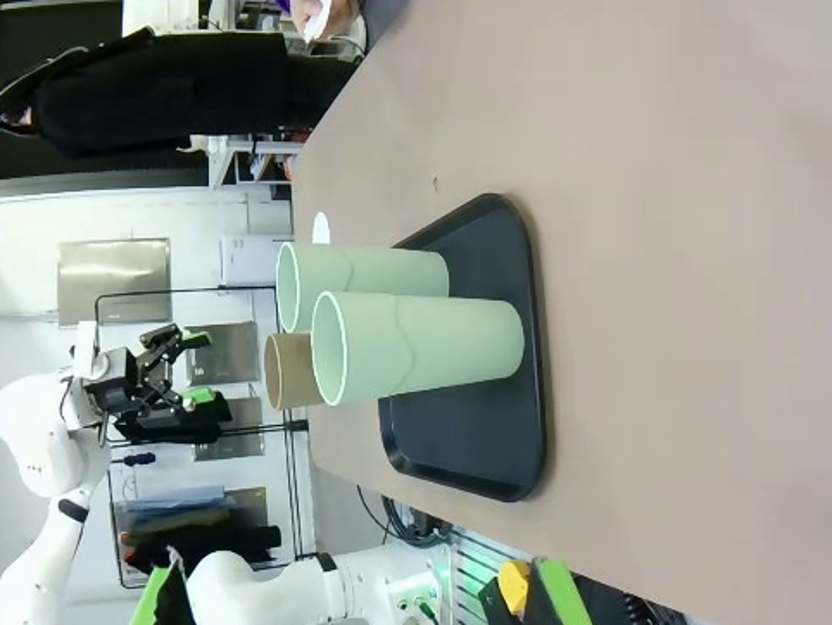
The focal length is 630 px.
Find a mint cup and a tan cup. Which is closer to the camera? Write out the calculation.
Mint cup: at (378, 344), depth ≈ 44.4 cm
Tan cup: at (290, 373), depth ≈ 66.5 cm
Comparison: 44.4 < 66.5
Closer to the camera: mint cup
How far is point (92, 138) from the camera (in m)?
2.158
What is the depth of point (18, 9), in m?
3.608
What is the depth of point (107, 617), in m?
4.013
